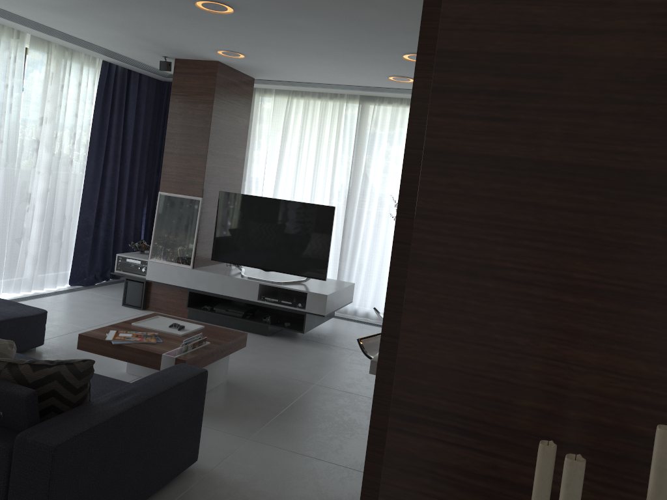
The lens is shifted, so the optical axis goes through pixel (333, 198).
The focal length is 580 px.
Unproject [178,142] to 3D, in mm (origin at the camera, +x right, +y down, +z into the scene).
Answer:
(-1543, -563, 5739)

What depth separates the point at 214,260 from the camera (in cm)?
575

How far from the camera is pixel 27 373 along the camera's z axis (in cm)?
218

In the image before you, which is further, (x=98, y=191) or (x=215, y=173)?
(x=98, y=191)

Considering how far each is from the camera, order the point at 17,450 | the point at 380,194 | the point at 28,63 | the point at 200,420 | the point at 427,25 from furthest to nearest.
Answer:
1. the point at 380,194
2. the point at 28,63
3. the point at 200,420
4. the point at 427,25
5. the point at 17,450

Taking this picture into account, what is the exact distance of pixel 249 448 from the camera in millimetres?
3149

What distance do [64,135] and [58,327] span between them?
223cm

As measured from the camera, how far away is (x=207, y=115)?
564 cm

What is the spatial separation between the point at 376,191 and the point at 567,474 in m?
6.25

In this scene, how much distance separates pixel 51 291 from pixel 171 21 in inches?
134

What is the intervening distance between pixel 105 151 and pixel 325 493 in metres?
5.11

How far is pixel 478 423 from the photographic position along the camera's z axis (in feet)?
2.27

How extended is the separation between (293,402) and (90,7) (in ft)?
10.4

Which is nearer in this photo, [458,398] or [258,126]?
[458,398]

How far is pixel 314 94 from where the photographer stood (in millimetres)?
6931

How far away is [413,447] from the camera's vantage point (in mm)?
716

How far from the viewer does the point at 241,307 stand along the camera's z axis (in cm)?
559

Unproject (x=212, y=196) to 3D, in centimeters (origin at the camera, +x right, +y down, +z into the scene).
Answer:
(-123, -2, 581)

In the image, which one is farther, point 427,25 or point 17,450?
point 427,25

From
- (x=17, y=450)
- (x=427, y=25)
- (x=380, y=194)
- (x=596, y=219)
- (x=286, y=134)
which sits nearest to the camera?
(x=596, y=219)

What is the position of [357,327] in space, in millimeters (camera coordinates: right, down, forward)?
(264, 1387, 6209)

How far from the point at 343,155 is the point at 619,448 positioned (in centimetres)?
617

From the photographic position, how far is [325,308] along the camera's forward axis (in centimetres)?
516
